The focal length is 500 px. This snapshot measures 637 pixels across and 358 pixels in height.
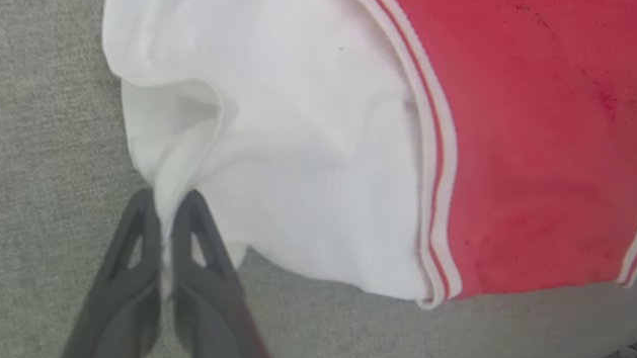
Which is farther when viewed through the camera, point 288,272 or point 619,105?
point 619,105

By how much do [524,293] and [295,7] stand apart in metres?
0.135

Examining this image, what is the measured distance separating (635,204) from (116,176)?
188 millimetres

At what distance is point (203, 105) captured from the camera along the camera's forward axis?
12.9 centimetres

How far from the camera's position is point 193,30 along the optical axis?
0.445 ft

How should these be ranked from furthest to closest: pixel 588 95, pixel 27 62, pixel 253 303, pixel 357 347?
pixel 588 95 → pixel 357 347 → pixel 253 303 → pixel 27 62

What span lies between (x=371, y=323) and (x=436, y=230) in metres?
0.037

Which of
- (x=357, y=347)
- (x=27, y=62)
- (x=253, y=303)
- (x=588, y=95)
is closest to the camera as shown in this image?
(x=27, y=62)

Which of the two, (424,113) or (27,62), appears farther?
(424,113)

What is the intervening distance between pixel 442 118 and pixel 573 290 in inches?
3.87

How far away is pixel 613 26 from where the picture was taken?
0.710 feet

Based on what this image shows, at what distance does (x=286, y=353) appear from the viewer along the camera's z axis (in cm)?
16.1

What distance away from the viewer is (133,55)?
128 millimetres

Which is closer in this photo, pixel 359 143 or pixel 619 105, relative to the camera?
pixel 359 143

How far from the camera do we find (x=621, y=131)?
0.707 feet

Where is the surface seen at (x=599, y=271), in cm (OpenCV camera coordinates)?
(9.3, 3.1, 19.6)

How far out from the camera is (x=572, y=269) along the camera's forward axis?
19.2 cm

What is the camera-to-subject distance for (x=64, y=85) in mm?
126

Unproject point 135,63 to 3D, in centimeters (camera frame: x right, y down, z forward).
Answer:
(-4.9, -3.2, 12.8)

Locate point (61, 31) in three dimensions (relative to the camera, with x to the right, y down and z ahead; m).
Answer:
(-0.071, -0.042, 0.126)

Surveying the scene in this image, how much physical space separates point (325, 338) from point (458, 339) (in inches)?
2.10

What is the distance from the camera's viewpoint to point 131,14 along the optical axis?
0.128 m

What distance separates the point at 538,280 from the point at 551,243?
0.014 meters
